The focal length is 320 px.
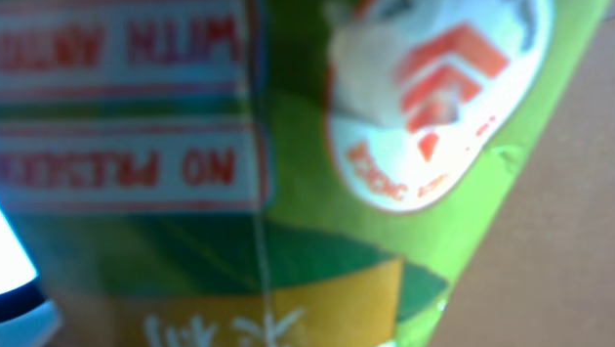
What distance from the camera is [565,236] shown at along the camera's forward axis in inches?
7.93

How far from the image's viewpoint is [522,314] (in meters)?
0.284

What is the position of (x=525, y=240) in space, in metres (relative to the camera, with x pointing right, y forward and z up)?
(0.149, 0.215, -0.046)

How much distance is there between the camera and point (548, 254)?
0.220 metres

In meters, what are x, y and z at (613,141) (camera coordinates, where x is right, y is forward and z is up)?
(0.141, 0.146, 0.015)

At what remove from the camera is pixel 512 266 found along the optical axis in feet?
0.789

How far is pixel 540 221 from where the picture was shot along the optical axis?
0.198 meters

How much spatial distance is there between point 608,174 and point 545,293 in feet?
0.466

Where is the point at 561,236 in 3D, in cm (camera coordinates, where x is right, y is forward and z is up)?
(16.3, 20.3, -4.0)

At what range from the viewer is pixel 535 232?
207 mm

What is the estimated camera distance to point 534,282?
24.8 centimetres

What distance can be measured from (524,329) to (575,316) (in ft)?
0.162

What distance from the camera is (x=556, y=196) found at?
18.0 centimetres

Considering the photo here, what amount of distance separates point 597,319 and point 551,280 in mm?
68

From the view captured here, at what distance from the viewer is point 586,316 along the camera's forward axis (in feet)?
0.856
